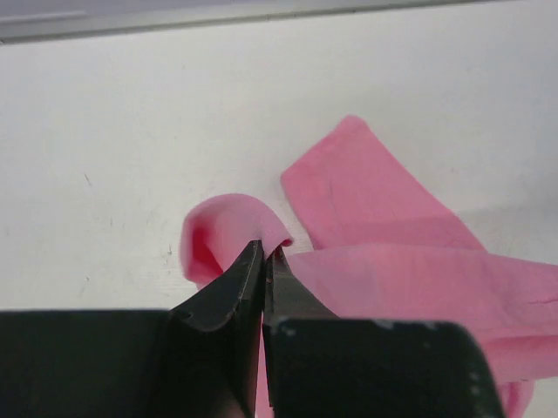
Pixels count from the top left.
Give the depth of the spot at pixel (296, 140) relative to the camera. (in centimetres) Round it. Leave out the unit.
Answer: 40
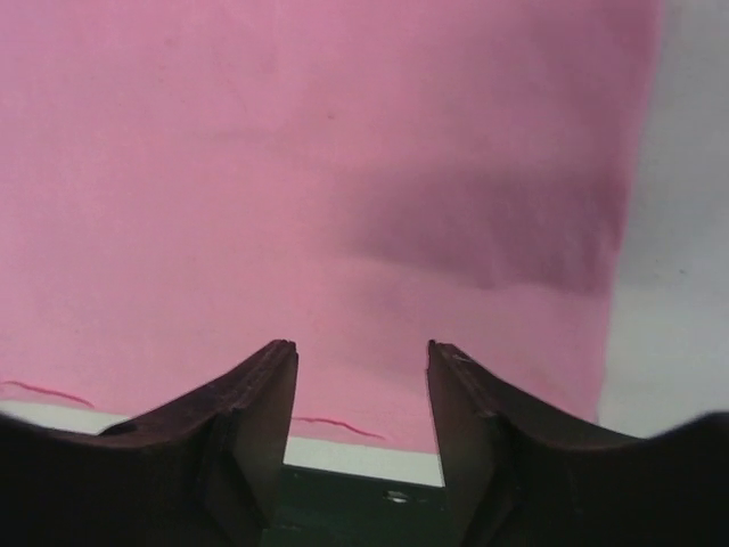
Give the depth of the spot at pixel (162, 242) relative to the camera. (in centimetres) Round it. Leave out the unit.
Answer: 20
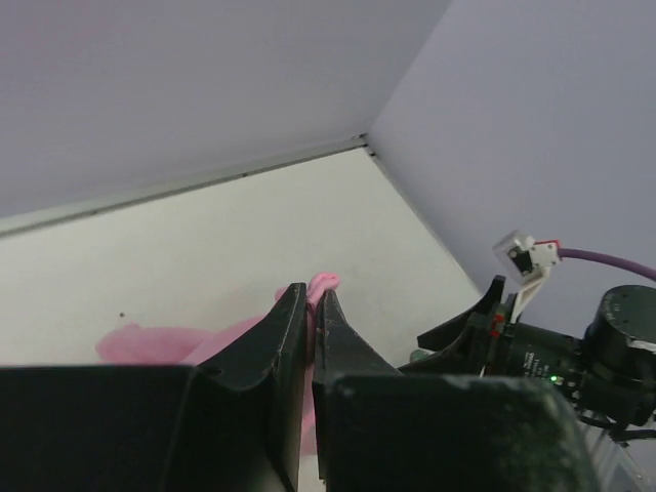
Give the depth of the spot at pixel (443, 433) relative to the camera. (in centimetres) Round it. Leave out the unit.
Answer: 3
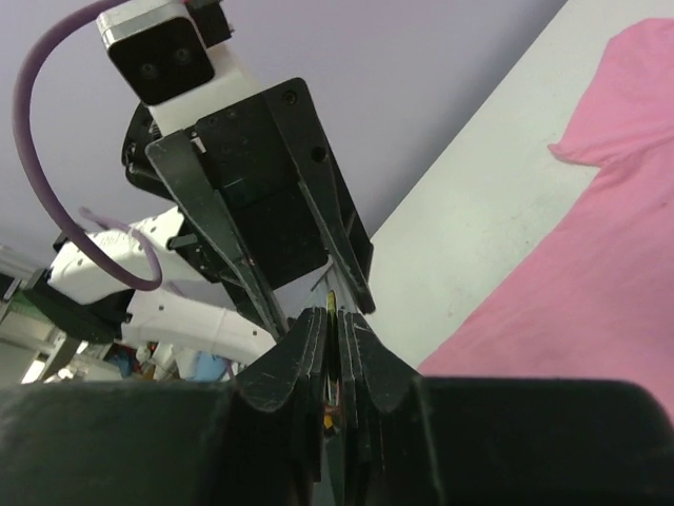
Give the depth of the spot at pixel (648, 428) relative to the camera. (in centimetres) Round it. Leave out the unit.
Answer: 3
